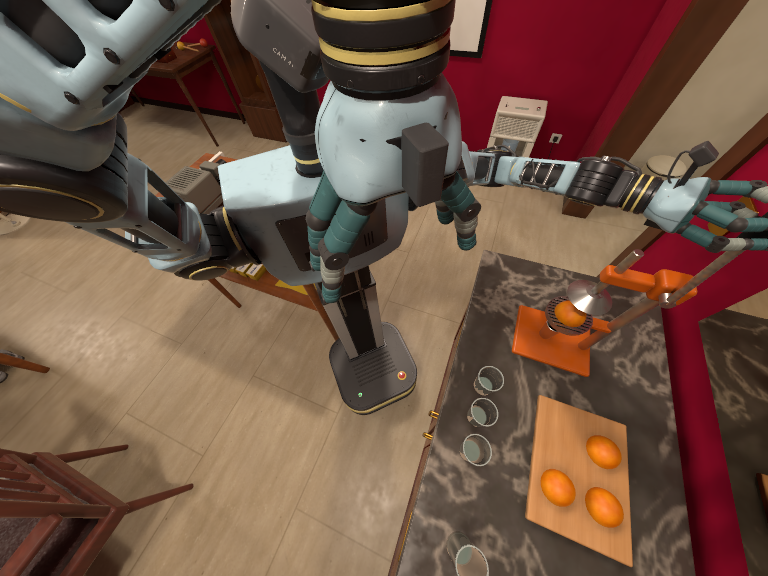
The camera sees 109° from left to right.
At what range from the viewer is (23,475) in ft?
3.411

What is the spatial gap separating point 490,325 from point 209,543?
172.1 cm

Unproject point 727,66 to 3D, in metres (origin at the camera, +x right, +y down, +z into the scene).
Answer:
(2.196, -1.416, 1.769)

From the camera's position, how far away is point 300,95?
36.3 centimetres

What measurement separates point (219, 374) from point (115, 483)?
70.9cm

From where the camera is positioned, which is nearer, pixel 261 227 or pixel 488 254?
pixel 261 227

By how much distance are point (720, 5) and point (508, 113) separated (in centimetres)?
106.7

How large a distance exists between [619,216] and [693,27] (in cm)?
128.7

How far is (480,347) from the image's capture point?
89.1 centimetres

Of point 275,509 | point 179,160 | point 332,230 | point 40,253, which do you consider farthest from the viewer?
point 179,160

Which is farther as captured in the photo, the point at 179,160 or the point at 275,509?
the point at 179,160

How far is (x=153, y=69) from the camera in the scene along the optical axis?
2.682 meters

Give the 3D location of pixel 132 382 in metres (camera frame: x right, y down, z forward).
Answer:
(-1.656, 0.622, 1.821)

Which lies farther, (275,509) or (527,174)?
(275,509)

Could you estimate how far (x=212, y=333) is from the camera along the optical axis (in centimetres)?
197.9

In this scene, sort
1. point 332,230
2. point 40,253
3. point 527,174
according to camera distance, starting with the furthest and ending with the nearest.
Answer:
point 40,253 → point 527,174 → point 332,230

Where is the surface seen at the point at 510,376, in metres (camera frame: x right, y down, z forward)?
(0.383, 0.268, 0.838)

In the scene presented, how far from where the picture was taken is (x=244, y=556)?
1332mm

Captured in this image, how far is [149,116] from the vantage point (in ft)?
12.490

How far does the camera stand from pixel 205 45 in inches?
111.81

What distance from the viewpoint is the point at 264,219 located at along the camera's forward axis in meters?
0.445

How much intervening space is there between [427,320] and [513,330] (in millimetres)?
1031

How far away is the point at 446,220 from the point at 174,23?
21.8 centimetres
